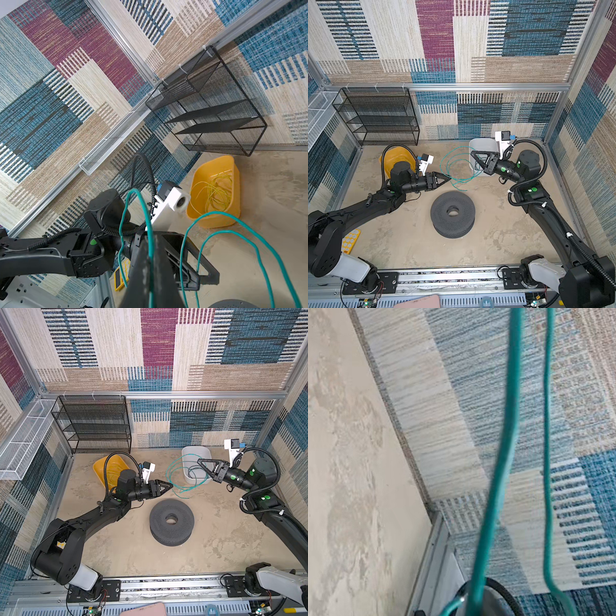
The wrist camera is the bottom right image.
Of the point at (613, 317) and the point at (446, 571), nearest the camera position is the point at (613, 317).
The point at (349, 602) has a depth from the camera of 0.47 m.
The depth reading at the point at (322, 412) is 0.49 m.
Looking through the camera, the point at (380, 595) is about 0.53 m away.
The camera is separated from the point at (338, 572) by 0.46 m.
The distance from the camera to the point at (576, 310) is 0.64 m.
